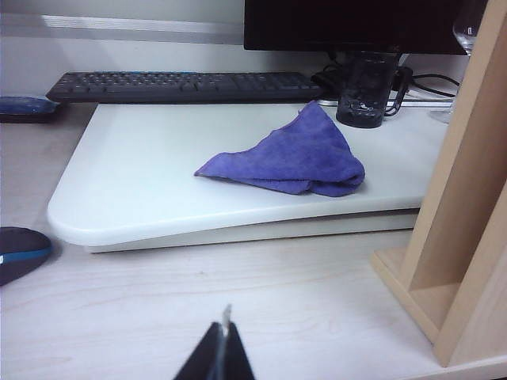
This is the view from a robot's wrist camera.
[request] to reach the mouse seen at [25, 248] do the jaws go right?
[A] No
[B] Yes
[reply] [A] No
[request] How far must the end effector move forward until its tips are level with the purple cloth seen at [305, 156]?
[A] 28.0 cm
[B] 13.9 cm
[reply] [A] 28.0 cm
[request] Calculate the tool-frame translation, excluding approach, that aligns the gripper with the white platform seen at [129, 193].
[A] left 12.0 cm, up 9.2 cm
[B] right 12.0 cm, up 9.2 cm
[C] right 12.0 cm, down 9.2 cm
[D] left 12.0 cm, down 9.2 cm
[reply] [D] left 12.0 cm, down 9.2 cm
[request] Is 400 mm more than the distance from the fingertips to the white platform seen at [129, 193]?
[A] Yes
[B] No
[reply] [A] Yes
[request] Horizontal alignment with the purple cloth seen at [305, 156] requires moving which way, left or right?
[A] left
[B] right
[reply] [B] right
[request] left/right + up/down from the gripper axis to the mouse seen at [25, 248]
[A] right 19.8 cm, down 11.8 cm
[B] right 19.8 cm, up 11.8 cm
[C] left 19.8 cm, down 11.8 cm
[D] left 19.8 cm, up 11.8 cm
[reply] [C] left 19.8 cm, down 11.8 cm
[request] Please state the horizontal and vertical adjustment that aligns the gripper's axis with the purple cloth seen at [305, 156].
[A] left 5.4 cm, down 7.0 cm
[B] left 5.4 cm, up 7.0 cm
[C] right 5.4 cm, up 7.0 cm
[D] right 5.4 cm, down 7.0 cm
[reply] [D] right 5.4 cm, down 7.0 cm
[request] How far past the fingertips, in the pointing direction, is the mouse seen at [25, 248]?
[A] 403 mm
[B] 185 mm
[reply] [B] 185 mm
